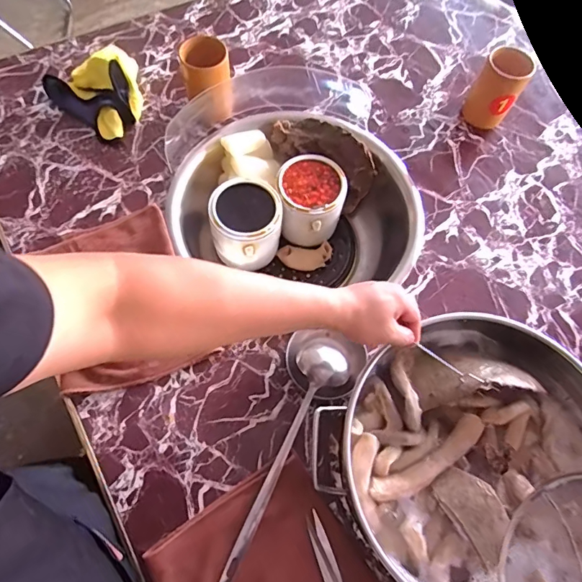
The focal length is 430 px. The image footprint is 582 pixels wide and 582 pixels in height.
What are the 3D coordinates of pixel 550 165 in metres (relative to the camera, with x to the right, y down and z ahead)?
(0.507, -0.245, 0.847)

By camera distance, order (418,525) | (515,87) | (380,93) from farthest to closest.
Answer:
1. (380,93)
2. (515,87)
3. (418,525)

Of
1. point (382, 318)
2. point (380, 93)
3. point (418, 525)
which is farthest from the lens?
point (380, 93)

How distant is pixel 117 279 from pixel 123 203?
47.5 centimetres

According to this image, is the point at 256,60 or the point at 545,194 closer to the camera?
the point at 545,194

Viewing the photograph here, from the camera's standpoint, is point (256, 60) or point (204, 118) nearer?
point (204, 118)

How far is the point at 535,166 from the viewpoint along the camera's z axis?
84.5 cm

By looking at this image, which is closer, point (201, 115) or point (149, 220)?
point (149, 220)

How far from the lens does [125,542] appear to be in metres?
0.543

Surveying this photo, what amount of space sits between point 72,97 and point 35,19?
192.6cm

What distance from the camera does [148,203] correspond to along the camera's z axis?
2.457 ft

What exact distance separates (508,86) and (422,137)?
0.549ft

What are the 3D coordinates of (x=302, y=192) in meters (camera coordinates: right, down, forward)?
(0.020, -0.175, 0.772)

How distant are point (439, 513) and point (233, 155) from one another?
662mm

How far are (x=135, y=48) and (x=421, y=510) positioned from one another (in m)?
1.009

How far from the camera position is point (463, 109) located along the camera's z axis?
0.883m

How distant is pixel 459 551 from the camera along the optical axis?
0.526 meters

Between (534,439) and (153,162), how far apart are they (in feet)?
2.498

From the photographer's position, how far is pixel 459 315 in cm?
59.6

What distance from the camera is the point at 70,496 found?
0.548 m

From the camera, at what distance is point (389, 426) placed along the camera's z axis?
1.907 feet

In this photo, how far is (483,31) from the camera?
3.274 feet

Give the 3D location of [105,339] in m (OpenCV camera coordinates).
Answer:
(-0.140, 0.037, 0.328)
